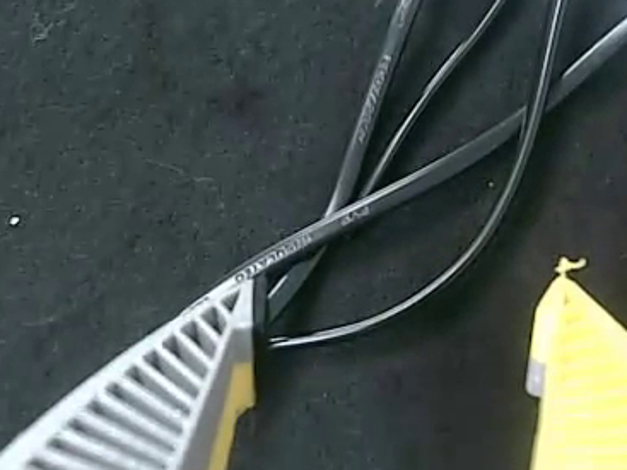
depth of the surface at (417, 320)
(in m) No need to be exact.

about 0.17 m

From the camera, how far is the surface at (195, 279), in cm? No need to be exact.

about 18 cm

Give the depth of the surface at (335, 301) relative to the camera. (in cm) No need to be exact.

about 17 cm

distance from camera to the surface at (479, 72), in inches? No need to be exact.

about 7 in

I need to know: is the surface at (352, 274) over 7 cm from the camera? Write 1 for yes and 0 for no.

1

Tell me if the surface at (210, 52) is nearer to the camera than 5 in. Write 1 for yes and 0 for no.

0

